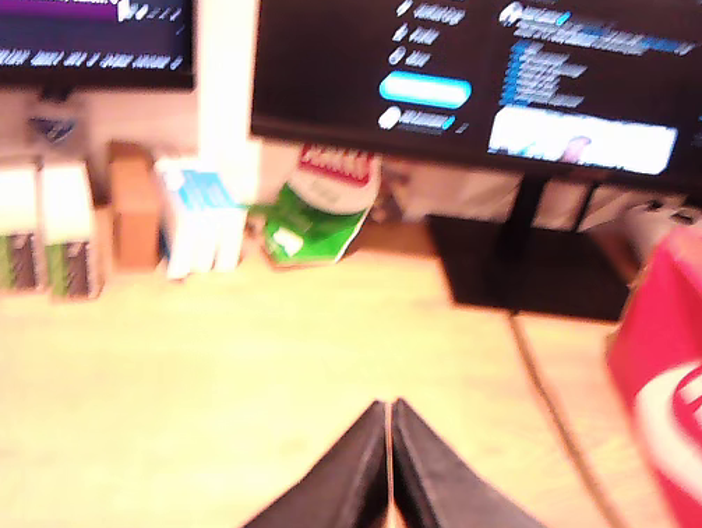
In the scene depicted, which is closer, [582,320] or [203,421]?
[203,421]

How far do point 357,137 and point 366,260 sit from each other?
126 mm

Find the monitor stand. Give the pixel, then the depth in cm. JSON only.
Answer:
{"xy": [525, 264], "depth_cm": 60.4}

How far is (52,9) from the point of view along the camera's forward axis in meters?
0.456

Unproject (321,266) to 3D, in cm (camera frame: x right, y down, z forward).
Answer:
(-2.6, 0.2, 55.6)

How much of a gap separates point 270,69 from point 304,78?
26 mm

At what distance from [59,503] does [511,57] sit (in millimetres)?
413

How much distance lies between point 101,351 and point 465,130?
1.017 ft

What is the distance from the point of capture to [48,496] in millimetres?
312

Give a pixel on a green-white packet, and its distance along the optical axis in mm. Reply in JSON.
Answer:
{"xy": [316, 210], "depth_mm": 595}

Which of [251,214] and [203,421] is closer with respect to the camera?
[203,421]

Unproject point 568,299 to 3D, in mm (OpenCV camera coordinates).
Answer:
(194, 32, 557)

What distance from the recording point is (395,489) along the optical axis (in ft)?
0.378

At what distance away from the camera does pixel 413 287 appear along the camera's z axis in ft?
1.793

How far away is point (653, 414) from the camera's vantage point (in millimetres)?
390

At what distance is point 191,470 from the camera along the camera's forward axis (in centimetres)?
33.9

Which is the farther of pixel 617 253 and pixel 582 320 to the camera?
pixel 617 253

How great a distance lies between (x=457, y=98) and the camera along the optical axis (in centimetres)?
48.7

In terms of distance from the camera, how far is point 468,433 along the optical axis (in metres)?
0.393
